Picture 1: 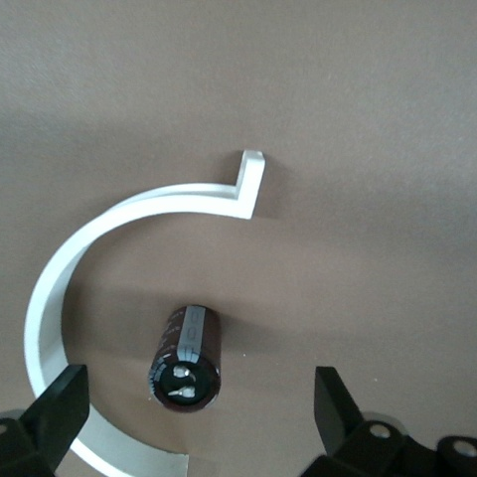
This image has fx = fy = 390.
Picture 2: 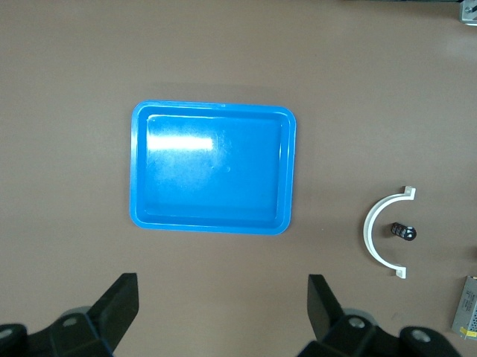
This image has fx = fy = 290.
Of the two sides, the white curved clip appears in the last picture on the right.
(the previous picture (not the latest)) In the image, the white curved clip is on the left.
